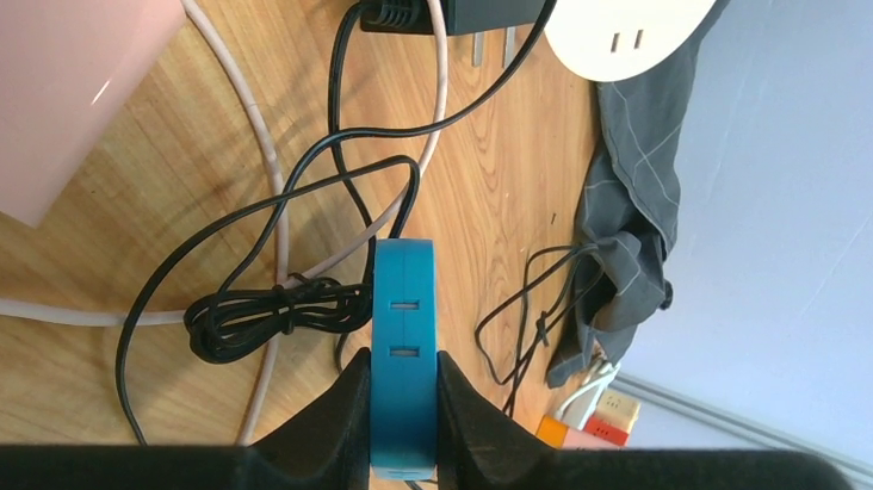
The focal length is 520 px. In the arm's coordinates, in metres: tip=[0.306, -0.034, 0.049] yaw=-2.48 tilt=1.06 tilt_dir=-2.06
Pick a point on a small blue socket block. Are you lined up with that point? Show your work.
Small blue socket block: at (403, 322)
Spot straight below the gripper: (349, 333)
Gap right in the image: about -0.011 m, after correcting for the viewing angle (in raw pixels, the point is right of the landing spot)
Gap up in the image: about 0.019 m
Image right, in the arm's axes = (cos(yaw), sin(yaw)) = (cos(-2.48), sin(-2.48)) = (-0.789, -0.614)
Image up, in the arm's axes = (-sin(yaw), cos(yaw)) = (0.614, -0.789)
Move = gap right * image right + gap up * image up = -0.011 * (-0.789, -0.614) + 0.019 * (0.614, -0.789) = (0.020, -0.008) m
Goal = tip + move = (0.306, -0.034) + (0.020, -0.008) = (0.326, -0.042) m
Distance to move = sqrt(0.020^2 + (-0.008)^2) = 0.022 m
Lined up (within 0.02 m)? 0.022 >= 0.02, so no
